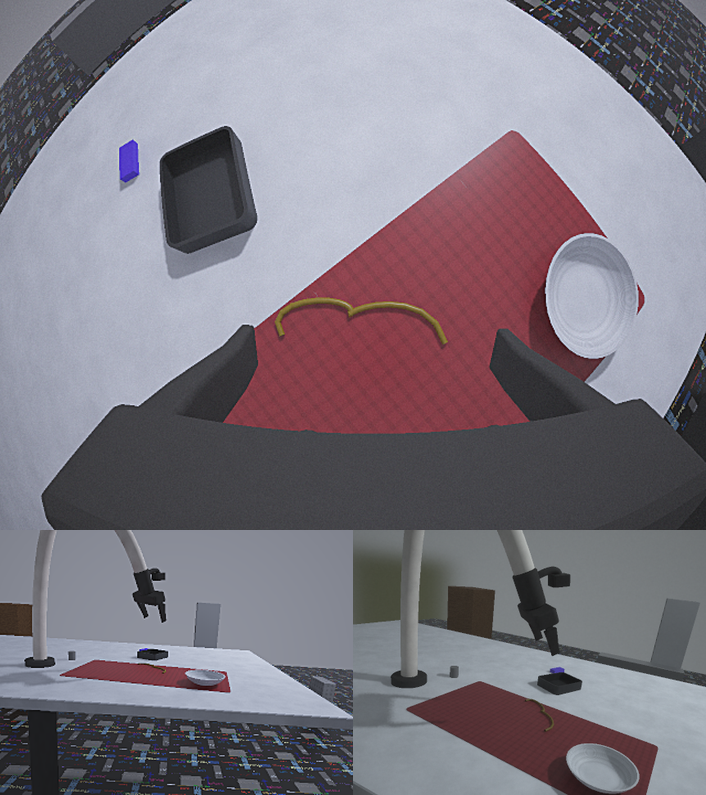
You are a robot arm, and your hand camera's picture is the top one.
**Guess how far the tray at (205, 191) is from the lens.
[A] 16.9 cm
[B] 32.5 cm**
B

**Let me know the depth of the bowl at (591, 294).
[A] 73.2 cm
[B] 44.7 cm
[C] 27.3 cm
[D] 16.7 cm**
C

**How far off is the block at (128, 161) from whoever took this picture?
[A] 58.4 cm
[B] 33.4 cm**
B

